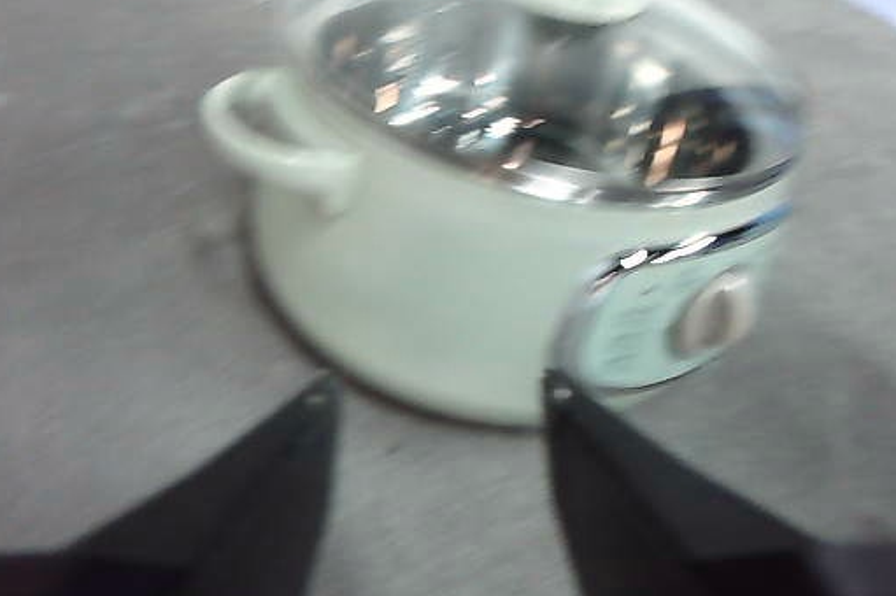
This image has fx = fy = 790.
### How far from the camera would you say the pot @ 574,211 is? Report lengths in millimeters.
approx. 274 millimeters

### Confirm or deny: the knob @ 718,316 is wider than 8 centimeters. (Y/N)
N

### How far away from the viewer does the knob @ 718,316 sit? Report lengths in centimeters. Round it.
approx. 31 centimeters

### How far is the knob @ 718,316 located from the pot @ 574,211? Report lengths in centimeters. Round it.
approx. 8 centimeters

